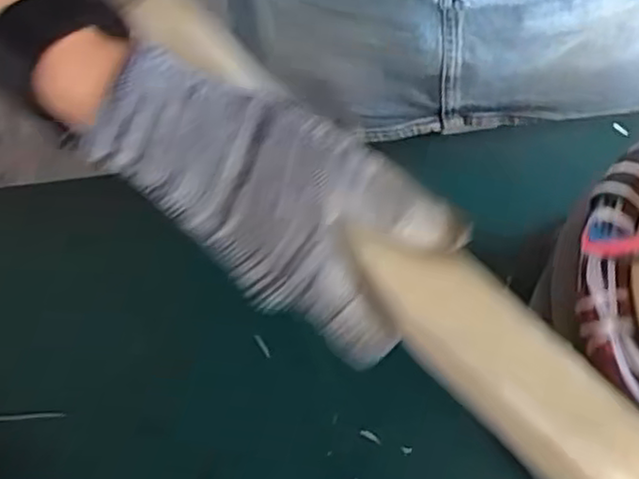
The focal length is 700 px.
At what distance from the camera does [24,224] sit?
0.54m

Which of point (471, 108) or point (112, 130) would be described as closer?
point (112, 130)

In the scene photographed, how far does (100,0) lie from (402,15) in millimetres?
246

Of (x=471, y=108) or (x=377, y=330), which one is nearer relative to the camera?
(x=377, y=330)

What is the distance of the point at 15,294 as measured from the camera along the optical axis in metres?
0.53

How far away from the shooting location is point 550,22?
1.494ft

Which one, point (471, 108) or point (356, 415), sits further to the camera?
point (471, 108)

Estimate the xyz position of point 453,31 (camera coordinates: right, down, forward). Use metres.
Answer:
(0.096, -0.149, 0.478)

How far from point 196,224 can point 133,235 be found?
0.35 meters

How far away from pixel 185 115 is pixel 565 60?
346 mm

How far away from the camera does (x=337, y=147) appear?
25.3 centimetres

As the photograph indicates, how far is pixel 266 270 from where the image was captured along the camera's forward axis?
0.881ft

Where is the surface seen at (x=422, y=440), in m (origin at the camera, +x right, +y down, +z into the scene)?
(0.060, 0.111, 0.404)

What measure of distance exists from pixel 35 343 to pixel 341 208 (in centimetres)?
35.8

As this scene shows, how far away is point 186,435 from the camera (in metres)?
0.45

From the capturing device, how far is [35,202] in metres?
0.54

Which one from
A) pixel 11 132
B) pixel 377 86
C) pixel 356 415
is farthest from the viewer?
pixel 11 132

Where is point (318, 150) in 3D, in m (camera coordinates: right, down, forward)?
(0.000, -0.033, 0.251)

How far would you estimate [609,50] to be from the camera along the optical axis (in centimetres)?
49.0

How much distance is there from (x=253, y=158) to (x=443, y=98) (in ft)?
1.10

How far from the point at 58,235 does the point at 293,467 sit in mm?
266

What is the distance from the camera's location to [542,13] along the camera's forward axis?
17.61 inches

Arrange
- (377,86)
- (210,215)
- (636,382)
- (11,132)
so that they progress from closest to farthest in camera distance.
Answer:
(636,382)
(210,215)
(377,86)
(11,132)
